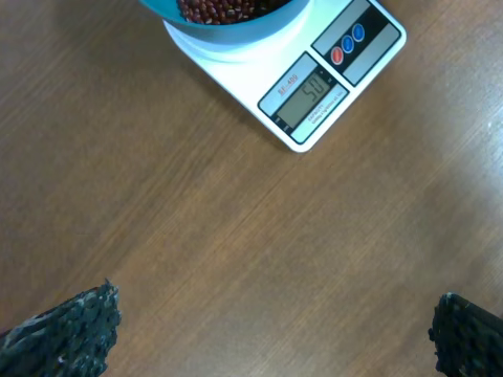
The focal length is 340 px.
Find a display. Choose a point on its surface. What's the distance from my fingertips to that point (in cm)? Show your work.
Where the fingertips would meet: pixel (278, 309), depth ≈ 9.5 cm
Display: pixel (314, 89), depth ≈ 31.0 cm
Ahead = object depth − fingertip depth = 31.0 − 9.5 = 21.5 cm
Right of the fingertips ≈ 3.1 cm
Down from the fingertips ≈ -12.5 cm
Distance = √(ahead² + right² + down²) = √(21.5² + 3.1² + (-12.5)²) = 25.1 cm
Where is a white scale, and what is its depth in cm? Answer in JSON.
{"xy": [307, 68], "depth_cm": 30.9}
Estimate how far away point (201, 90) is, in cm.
33.3
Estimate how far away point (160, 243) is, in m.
0.326
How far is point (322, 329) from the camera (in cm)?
31.5
